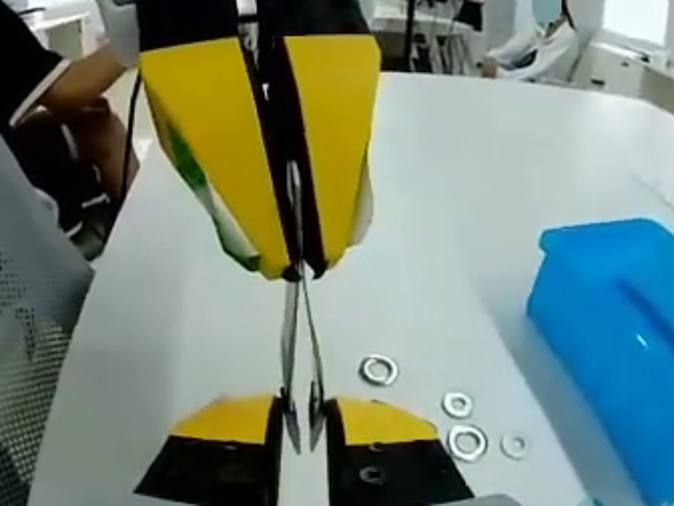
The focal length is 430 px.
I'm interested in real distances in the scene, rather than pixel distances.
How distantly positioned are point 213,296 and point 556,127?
56.9cm

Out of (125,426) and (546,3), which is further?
(546,3)

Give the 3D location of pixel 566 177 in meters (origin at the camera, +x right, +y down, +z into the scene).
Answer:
(0.257, -0.077, 0.418)

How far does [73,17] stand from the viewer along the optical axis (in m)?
3.06

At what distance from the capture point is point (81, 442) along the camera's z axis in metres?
0.15

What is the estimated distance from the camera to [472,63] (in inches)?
92.18

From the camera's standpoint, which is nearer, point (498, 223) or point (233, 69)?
point (233, 69)

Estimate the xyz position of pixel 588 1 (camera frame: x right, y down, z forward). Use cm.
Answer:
(271.5, -251.6, 328.4)

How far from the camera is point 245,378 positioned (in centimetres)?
19.7

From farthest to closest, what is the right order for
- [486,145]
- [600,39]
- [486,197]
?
[600,39] → [486,145] → [486,197]

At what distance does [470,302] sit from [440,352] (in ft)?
0.16

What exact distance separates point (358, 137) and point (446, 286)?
20.2 cm

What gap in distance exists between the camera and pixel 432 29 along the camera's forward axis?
2073 mm

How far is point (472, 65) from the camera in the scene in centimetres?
234.5

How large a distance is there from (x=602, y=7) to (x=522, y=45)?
2.80 meters

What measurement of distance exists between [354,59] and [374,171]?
0.32 m

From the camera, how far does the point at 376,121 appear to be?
51.5 cm

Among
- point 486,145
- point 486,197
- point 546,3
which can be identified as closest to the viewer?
point 486,197

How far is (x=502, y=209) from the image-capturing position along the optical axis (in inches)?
13.78

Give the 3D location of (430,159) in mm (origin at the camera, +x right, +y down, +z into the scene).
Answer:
(97, -95, 424)

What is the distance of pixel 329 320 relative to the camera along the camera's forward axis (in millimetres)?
234

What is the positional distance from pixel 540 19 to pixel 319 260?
2529 millimetres

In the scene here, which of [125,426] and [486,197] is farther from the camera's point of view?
[486,197]
